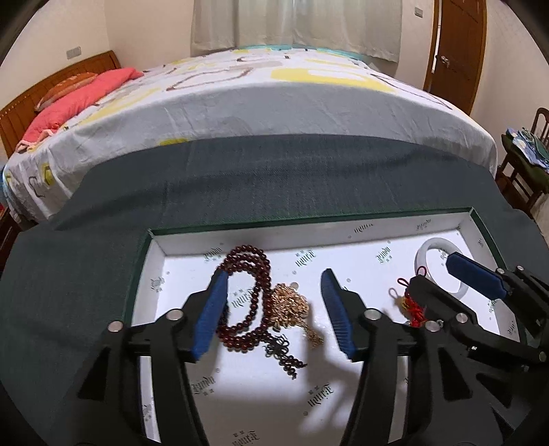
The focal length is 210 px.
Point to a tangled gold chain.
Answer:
(291, 304)

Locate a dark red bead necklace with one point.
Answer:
(245, 298)

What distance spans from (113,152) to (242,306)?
1.526 feet

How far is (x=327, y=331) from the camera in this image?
0.13 meters

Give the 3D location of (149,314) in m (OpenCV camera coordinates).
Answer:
(-0.096, 0.071, 0.129)

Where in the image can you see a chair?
(525,161)

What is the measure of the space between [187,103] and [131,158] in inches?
5.96

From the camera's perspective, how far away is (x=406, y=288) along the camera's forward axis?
5.55 inches

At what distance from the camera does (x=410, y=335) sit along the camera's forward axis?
6.3 cm

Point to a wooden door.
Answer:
[460,51]

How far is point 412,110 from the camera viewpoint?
30.9cm

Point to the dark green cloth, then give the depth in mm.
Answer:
(275,178), 260 mm

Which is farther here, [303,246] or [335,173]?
[335,173]

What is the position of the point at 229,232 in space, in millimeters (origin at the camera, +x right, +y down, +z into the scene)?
(-34, 8, 157)

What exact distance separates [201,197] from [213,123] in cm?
18.5

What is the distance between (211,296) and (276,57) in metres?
1.00

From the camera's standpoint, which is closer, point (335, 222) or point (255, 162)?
point (335, 222)

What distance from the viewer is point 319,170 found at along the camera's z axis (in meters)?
0.27

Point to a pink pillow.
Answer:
[79,100]

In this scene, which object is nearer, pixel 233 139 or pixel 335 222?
pixel 335 222

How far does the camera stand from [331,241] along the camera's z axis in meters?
0.17

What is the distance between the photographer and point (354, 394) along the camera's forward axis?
0.10m

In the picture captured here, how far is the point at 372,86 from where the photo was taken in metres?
0.33
